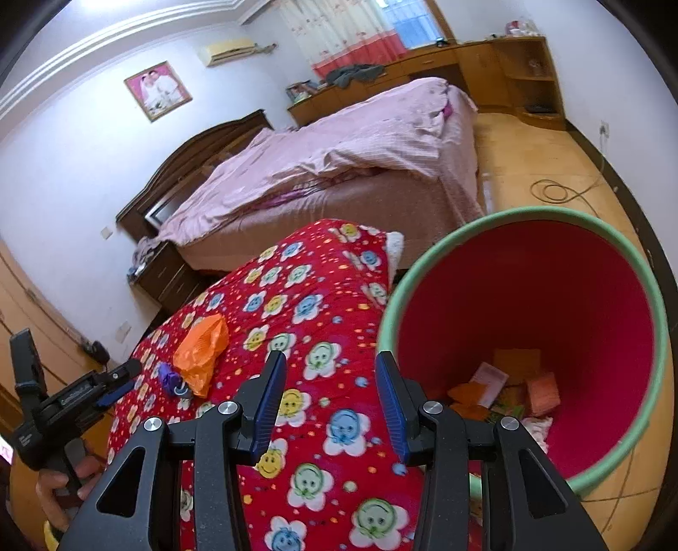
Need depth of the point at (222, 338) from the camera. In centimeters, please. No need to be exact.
About 31 centimeters from the camera.
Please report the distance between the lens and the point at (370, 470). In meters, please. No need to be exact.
That's 0.14 meters.
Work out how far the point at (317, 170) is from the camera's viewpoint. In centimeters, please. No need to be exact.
Roughly 80 centimeters from the viewpoint.
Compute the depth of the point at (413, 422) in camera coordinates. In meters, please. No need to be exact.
It's roughly 0.07 meters from the lens.
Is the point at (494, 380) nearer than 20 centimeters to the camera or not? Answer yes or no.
no
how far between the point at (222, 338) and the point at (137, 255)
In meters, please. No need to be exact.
1.96 meters or so.
